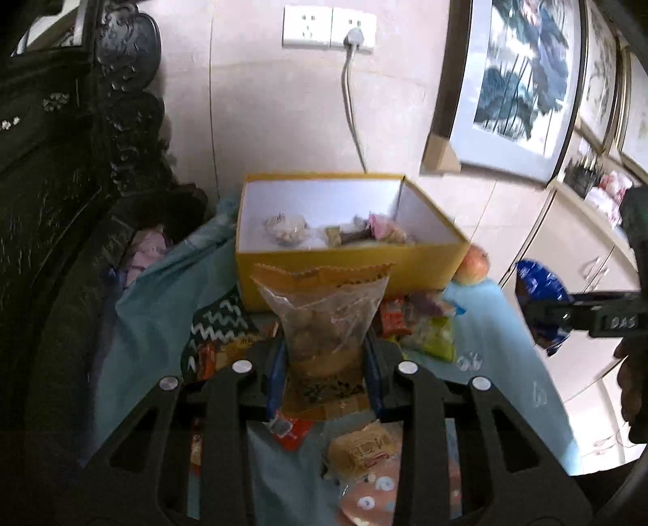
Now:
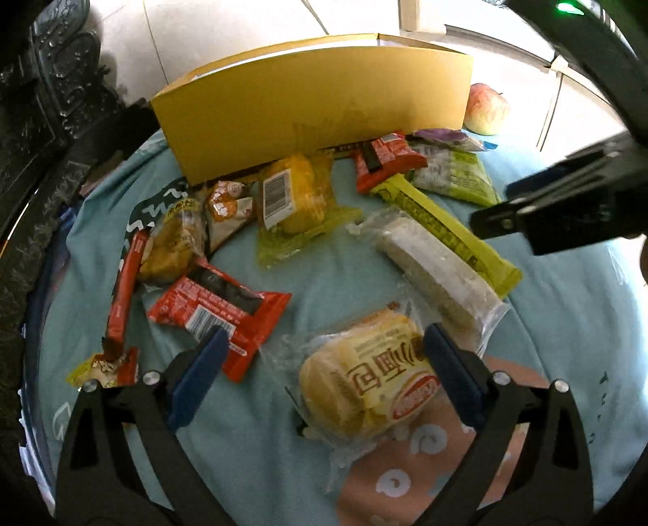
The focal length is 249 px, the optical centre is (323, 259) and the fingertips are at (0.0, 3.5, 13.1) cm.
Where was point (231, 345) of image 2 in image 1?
[289, 433]
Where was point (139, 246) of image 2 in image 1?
[212, 356]
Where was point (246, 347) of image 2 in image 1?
[297, 434]
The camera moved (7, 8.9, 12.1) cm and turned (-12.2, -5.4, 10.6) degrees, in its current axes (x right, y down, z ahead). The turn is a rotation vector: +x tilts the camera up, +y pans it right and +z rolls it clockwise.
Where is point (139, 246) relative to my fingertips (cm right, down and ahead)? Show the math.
In image 1: (212, 356)
Lens distortion: too large to triangulate
Depth ≈ 16.9 cm
Right of the camera ≈ -15.6 cm
Down from the camera ≈ -1.1 cm
Offset = (right, down, depth) - fingertips = (-15.6, -1.1, 16.9) - (0.0, 3.5, 13.1) = (-15.6, -4.6, 3.8) cm
Would the fingertips close on that exact spot? no
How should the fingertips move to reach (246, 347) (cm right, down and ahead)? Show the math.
In image 1: (297, 434)
Lens distortion: too large to triangulate
Depth ≈ 13.0 cm
Right of the camera ≈ -4.3 cm
Down from the camera ≈ 5.0 cm
Offset = (right, down, depth) - fingertips = (-4.3, 5.0, 13.0) - (0.0, 3.5, 13.1) = (-4.3, 1.5, -0.1) cm
Would the fingertips close on that exact spot? maybe
